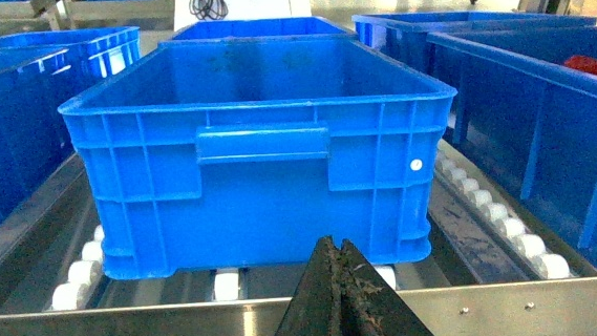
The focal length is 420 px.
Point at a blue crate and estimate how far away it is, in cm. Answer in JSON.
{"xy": [244, 148], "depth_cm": 32.3}
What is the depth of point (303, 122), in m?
0.330
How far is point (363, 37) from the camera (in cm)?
105.8
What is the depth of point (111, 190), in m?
0.353
